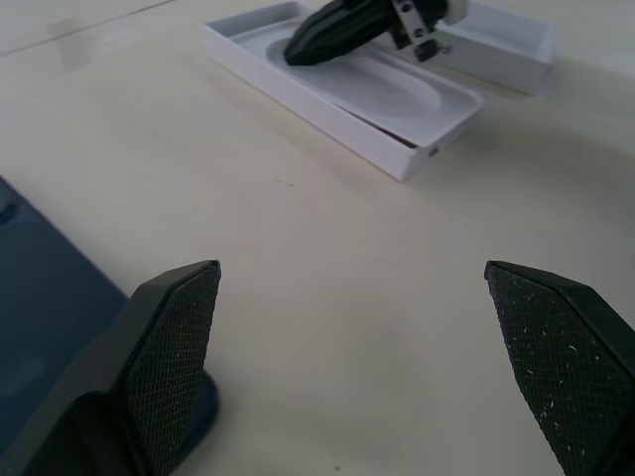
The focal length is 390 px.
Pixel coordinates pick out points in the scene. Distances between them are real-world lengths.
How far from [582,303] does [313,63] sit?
0.816ft

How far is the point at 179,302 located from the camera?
74 millimetres

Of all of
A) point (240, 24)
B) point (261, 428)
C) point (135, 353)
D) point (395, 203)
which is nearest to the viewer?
point (135, 353)

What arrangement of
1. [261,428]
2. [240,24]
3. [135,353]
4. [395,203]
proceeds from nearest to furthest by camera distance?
1. [135,353]
2. [261,428]
3. [395,203]
4. [240,24]

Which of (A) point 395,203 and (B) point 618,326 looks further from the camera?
(A) point 395,203

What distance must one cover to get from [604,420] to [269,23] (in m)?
0.331

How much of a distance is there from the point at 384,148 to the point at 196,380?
16.2cm

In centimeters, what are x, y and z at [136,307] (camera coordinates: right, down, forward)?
(-3.2, 1.2, 7.0)

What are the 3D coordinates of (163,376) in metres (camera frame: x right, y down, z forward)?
(-0.027, 0.024, 0.067)

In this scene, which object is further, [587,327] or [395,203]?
[395,203]

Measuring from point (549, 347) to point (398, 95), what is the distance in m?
0.219

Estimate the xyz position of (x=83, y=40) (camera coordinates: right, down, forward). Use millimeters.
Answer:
(-176, -150, 291)

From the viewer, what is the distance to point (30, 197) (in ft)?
0.590

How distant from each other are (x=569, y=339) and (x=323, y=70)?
0.248 metres

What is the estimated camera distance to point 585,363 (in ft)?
0.214

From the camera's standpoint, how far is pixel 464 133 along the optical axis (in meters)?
0.251

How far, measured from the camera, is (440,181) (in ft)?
0.711

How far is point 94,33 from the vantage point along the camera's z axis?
29.9 cm

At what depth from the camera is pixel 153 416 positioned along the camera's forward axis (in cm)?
6.3

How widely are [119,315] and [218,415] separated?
0.070 meters

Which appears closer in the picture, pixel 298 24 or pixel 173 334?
pixel 173 334

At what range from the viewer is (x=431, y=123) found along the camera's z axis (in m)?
0.232

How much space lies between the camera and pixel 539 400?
0.077 metres
